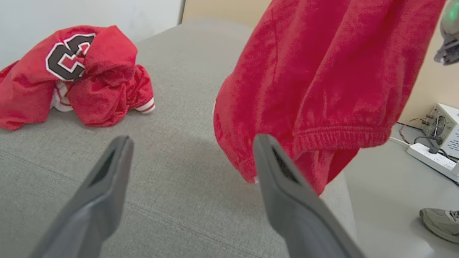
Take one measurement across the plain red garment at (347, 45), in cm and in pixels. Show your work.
Real size ≈ 12.0 cm
Edges: (271, 1), (414, 84)
Apparent size = √((414 − 271)² + (84 − 1)²) = 165 px
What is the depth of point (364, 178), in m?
1.05
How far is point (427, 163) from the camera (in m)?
1.19
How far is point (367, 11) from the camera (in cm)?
18.7
